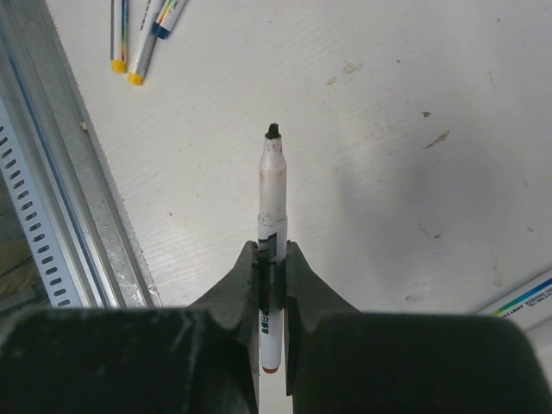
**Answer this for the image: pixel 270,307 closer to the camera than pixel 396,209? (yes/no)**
yes

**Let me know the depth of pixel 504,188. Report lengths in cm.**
18.6 centimetres

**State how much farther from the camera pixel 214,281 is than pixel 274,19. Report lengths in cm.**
3.8 centimetres

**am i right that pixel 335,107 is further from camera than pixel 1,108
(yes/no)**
no

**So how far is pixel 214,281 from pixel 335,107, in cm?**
15.2 centimetres

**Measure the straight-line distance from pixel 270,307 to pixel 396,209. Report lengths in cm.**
11.1 centimetres

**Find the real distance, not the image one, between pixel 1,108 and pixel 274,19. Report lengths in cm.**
27.3 centimetres

